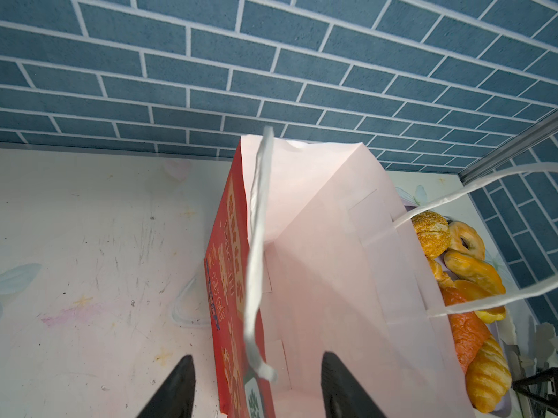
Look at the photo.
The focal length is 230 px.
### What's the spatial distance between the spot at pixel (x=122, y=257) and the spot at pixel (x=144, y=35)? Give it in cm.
About 29.2 centimeters.

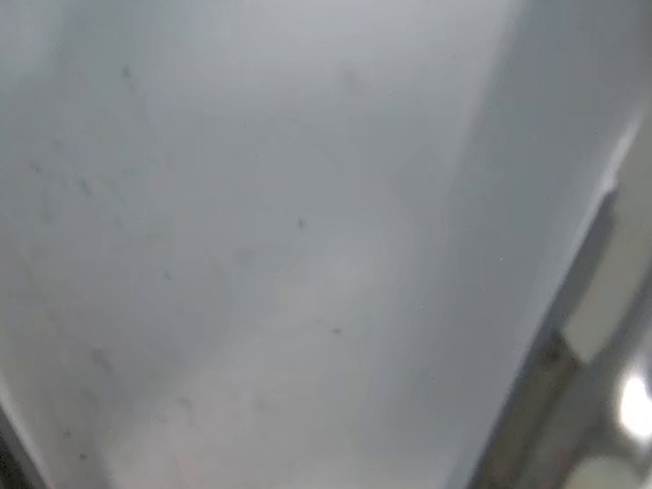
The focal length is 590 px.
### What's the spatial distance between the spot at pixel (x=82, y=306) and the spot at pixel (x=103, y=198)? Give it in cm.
About 1.3 centimeters.

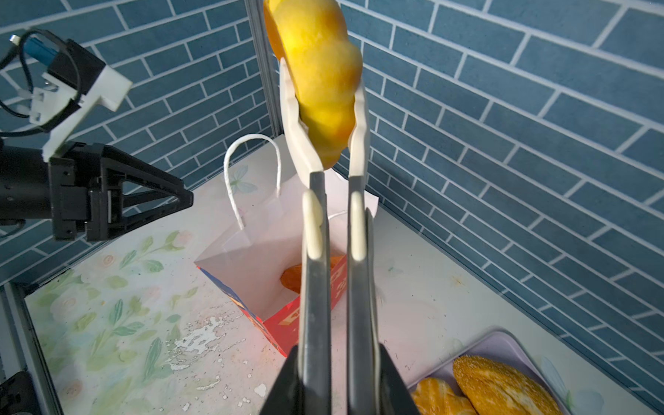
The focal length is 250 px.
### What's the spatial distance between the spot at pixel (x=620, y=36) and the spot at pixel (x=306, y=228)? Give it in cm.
About 38.4 centimeters.

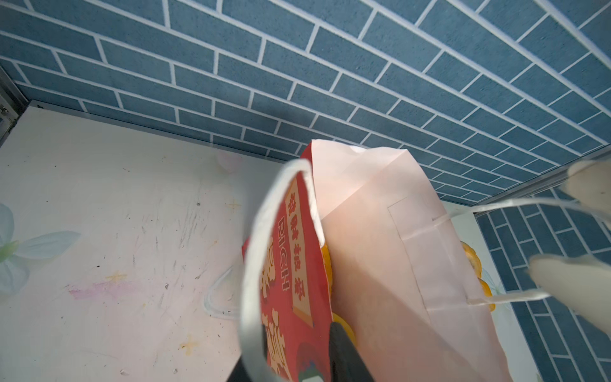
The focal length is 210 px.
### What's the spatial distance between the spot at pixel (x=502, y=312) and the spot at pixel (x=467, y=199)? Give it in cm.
About 33.1 centimeters.

